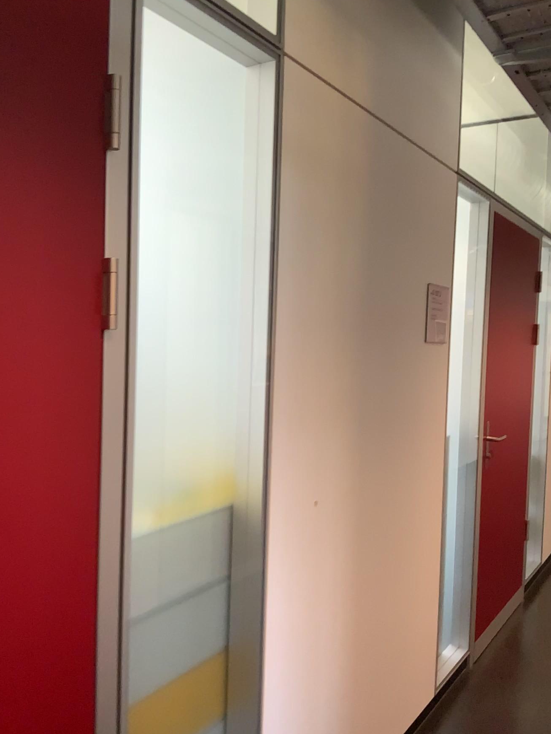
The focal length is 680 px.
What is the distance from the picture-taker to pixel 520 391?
3669 millimetres

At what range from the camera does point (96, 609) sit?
46.2 inches

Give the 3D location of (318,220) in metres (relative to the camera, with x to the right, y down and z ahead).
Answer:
(0.11, -0.38, 1.75)

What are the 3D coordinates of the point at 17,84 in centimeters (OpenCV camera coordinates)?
(-38, -41, 99)

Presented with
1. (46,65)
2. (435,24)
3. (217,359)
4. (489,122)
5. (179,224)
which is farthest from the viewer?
(489,122)

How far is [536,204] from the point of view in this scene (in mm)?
4345

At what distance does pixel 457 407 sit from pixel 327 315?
1273 millimetres

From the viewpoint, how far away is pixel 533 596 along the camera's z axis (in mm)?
3910

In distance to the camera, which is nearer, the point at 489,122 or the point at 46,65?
the point at 46,65

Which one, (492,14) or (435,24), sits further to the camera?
(435,24)

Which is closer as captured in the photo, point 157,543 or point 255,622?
point 157,543

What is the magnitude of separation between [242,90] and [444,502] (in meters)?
1.85

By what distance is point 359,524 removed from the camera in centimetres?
206

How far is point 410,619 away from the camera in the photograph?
98.0 inches

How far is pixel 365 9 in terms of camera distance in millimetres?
1928

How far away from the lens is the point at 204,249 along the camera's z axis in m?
1.54

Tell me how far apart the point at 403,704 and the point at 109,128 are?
7.40 feet

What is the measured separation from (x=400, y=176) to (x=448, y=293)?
64 centimetres

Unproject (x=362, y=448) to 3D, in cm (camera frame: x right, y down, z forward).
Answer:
(27, 25, 205)

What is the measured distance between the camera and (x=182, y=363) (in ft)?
4.88

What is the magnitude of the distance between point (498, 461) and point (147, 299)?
2528 millimetres

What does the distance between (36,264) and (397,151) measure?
1.46 metres

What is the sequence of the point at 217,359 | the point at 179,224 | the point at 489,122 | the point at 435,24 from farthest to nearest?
the point at 489,122
the point at 435,24
the point at 217,359
the point at 179,224
